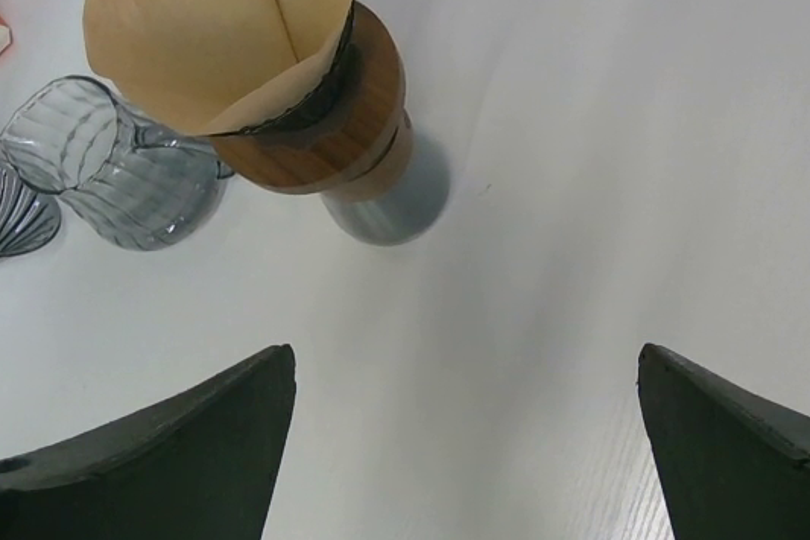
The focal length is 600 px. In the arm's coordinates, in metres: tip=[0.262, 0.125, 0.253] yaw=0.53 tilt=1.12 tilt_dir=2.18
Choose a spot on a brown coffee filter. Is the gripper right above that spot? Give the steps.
Brown coffee filter: at (213, 20)
Where the gripper would land: (533, 399)
Error right in the image ≈ -0.113 m
Error up in the image ≈ 0.147 m
Image right, in the arm's axes = (cos(yaw), sin(yaw)) = (cos(0.53), sin(0.53)) = (0.863, 0.506)
Image up, in the arm's axes = (-sin(yaw), cos(yaw)) = (-0.506, 0.863)
Move = error right × image right + error up × image up = -0.113 × (0.863, 0.506) + 0.147 × (-0.506, 0.863) = (-0.172, 0.070) m
Target = tip + move = (0.262, 0.125) + (-0.172, 0.070) = (0.090, 0.195) m
Length of the move = √((-0.172)² + 0.070²) = 0.186 m
Lined up (within 0.02 m)? 0.186 ≥ 0.02, so no
